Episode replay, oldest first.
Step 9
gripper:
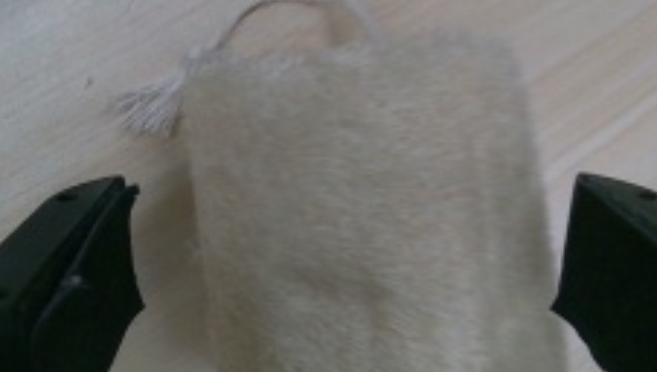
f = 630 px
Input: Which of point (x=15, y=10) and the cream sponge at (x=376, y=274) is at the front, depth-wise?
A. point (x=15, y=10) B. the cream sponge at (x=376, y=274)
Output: B. the cream sponge at (x=376, y=274)
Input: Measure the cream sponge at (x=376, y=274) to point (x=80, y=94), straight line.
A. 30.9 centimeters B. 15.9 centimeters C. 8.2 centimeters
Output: C. 8.2 centimeters
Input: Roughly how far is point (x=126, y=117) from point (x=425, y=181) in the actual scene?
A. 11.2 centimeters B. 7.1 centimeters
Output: B. 7.1 centimeters
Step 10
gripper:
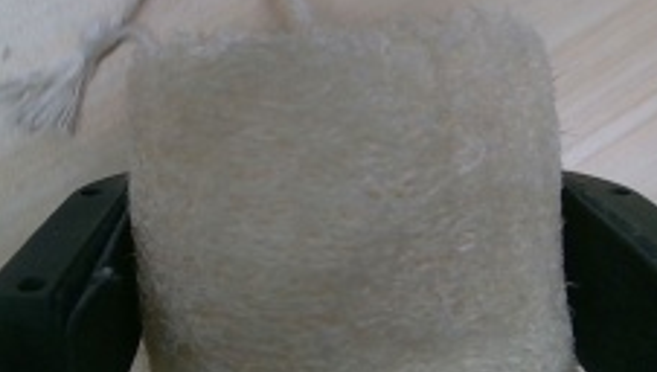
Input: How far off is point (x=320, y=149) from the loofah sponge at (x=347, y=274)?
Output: 1.5 centimeters
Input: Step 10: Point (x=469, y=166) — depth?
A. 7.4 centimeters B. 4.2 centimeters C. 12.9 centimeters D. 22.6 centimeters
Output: A. 7.4 centimeters
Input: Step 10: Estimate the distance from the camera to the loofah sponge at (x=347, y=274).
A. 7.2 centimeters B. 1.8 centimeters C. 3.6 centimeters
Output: A. 7.2 centimeters
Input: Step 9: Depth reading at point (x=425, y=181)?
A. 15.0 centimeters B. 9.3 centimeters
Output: B. 9.3 centimeters
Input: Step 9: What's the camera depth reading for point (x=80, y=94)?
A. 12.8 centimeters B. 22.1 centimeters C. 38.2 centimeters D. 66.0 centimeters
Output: A. 12.8 centimeters
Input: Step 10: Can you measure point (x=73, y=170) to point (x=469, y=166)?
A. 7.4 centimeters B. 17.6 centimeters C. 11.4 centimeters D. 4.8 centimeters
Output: A. 7.4 centimeters
